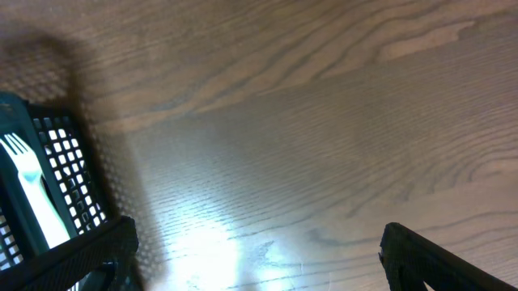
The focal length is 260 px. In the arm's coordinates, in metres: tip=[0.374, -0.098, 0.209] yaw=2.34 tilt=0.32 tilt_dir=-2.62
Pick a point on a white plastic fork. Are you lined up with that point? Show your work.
White plastic fork: at (22, 154)
Going straight down, the gripper lands at: (242, 151)
Error right in the image ≈ -0.238 m
Error up in the image ≈ 0.000 m
Image right, in the arm's axes = (cos(yaw), sin(yaw)) = (cos(2.34), sin(2.34)) = (-0.696, 0.718)
Image up, in the arm's axes = (-sin(yaw), cos(yaw)) = (-0.718, -0.696)
Move = error right × image right + error up × image up = -0.238 × (-0.696, 0.718) + 0.000 × (-0.718, -0.696) = (0.166, -0.171) m
New position = tip + move = (0.374, -0.098) + (0.166, -0.171) = (0.540, -0.269) m
Length of the move = √(0.166² + (-0.171)²) = 0.238 m
Lined up (within 0.02 m)? 0.238 ≥ 0.02, so no
